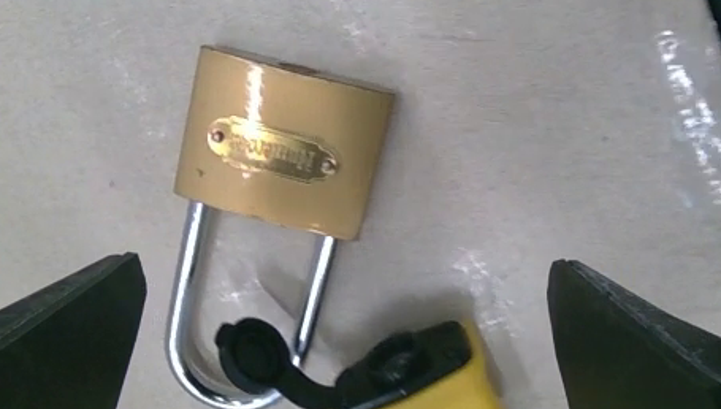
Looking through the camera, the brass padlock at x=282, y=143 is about 19.1 cm away.
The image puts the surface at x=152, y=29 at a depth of 20.2 cm.
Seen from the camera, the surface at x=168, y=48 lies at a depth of 20.3 cm.
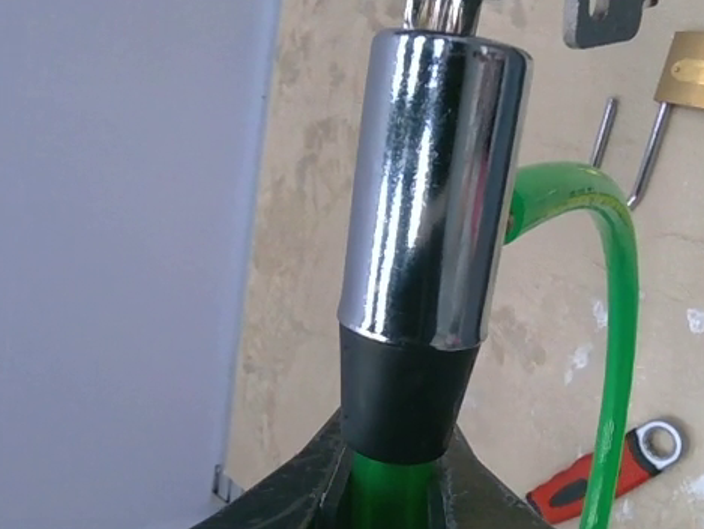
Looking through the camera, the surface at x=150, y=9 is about 70.1 cm away.
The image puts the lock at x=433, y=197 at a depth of 7.8 cm.
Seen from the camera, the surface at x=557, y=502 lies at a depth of 45.0 cm.
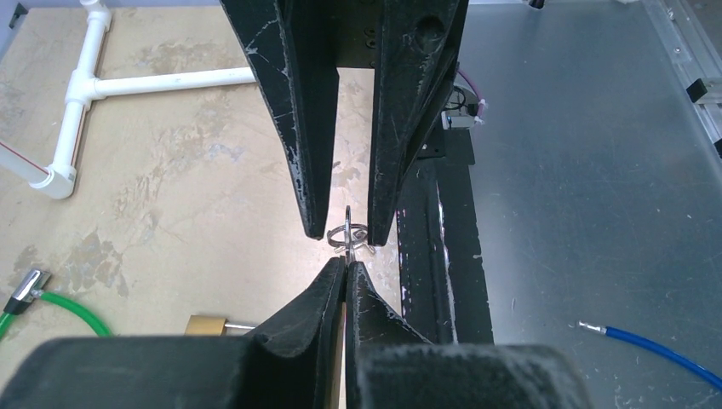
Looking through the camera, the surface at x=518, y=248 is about 50.2 cm away.
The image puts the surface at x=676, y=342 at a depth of 44.9 cm.
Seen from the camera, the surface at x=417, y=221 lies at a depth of 52.2 cm.
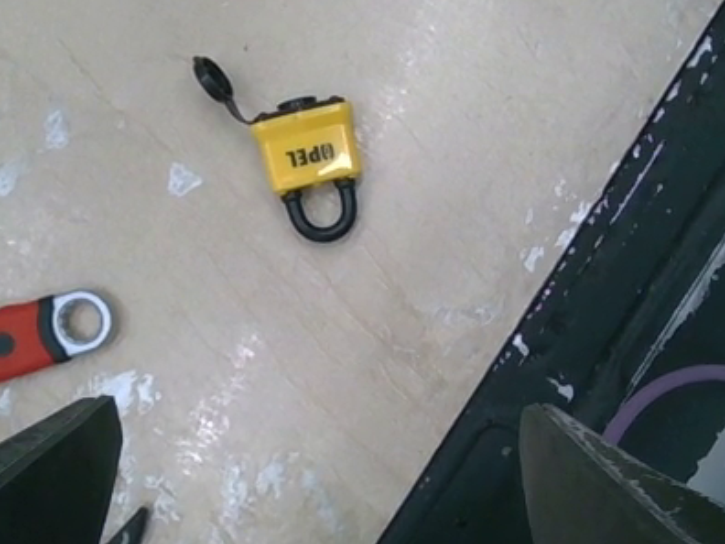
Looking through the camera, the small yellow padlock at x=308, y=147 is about 36.6 cm away.
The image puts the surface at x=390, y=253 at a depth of 39.2 cm.
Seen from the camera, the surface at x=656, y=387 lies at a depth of 38.0 cm.
